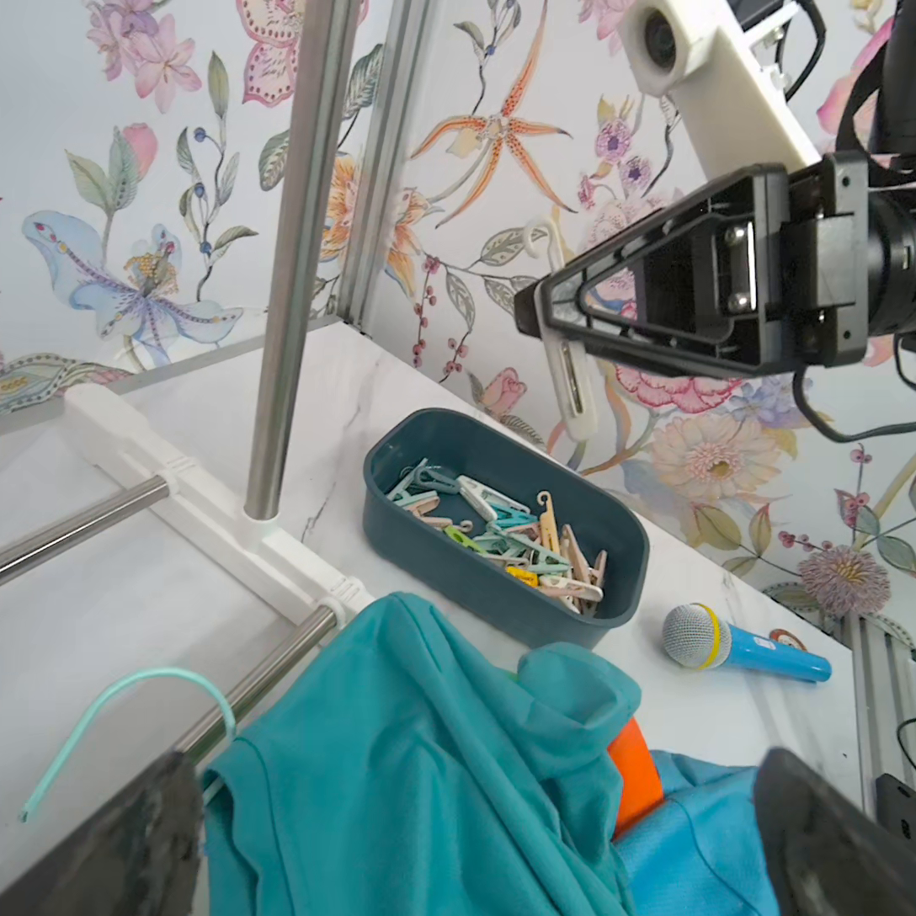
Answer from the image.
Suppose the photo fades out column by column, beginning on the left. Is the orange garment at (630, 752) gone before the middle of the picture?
no
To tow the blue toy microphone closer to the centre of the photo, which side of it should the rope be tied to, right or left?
left
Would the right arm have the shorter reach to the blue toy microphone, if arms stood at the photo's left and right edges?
yes
